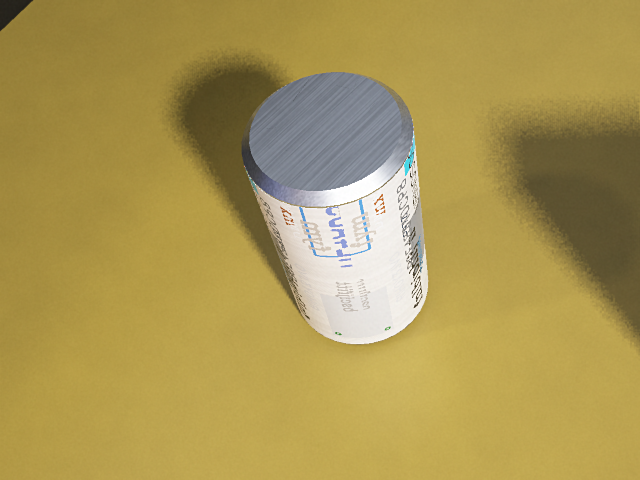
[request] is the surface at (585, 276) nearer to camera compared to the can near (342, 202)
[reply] no
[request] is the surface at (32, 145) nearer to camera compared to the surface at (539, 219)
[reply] no
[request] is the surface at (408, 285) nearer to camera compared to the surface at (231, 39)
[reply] yes
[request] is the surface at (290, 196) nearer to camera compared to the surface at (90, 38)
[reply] yes
